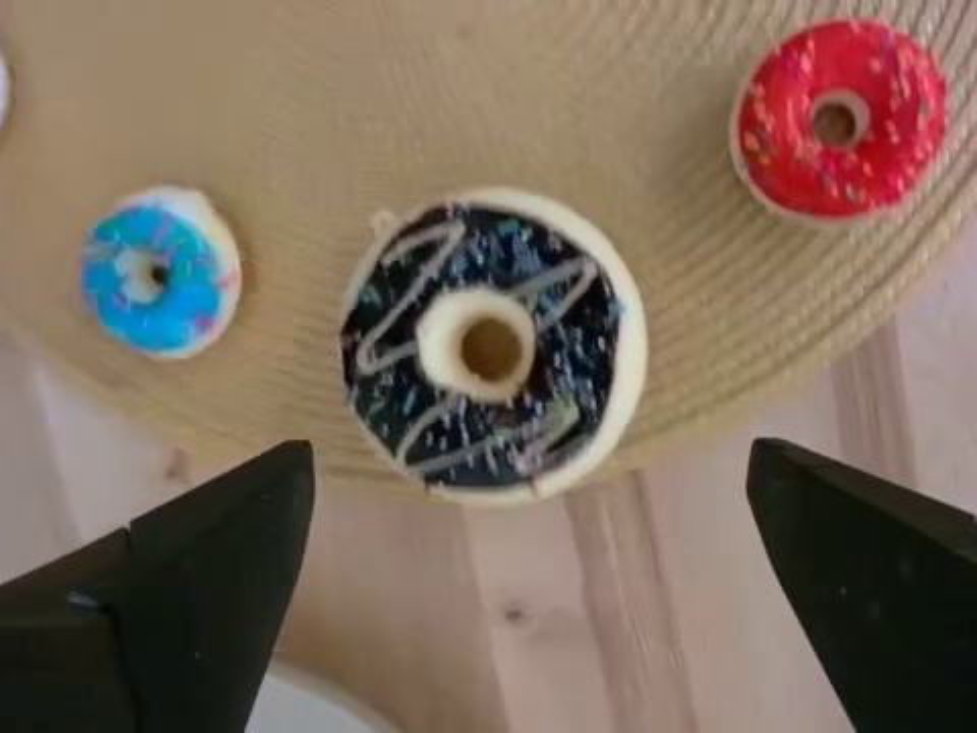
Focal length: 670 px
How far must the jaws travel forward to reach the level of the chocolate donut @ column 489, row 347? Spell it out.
seven centimetres

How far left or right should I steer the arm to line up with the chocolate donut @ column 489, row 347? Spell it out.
one centimetre left

